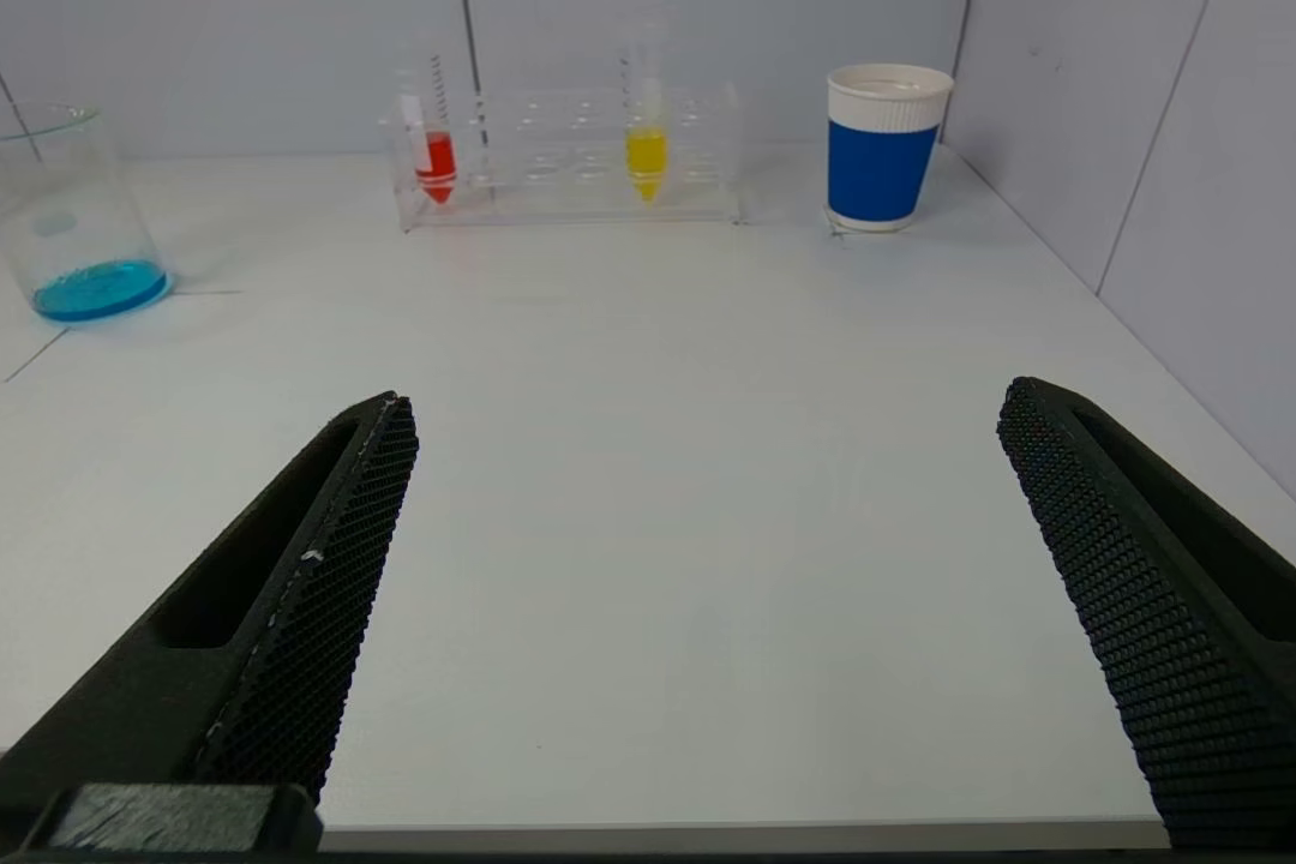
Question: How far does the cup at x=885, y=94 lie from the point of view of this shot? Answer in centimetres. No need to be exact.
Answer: 47cm

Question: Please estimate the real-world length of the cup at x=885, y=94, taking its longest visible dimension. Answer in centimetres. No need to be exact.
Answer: 11cm

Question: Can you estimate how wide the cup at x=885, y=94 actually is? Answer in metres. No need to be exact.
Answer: 0.06m

